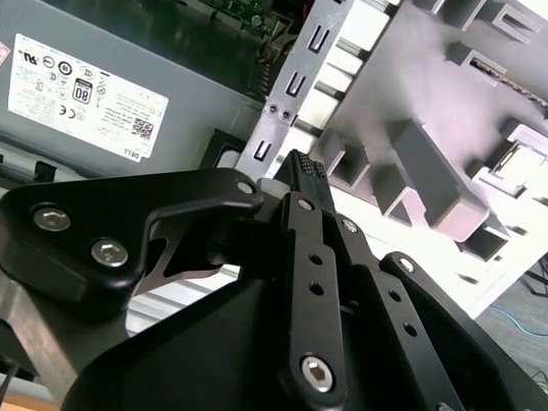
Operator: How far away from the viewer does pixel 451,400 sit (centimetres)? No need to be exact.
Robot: Somewhere near 7 cm.
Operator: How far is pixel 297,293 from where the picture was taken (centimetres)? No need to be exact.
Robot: Pixel 297,293 sits about 8 cm away.
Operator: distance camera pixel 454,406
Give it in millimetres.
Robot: About 69 mm.
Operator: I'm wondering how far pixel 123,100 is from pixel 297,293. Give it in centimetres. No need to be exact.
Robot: ~17 cm
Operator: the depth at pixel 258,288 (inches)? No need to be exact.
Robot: 3 in.
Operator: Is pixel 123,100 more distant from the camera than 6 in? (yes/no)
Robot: Yes.
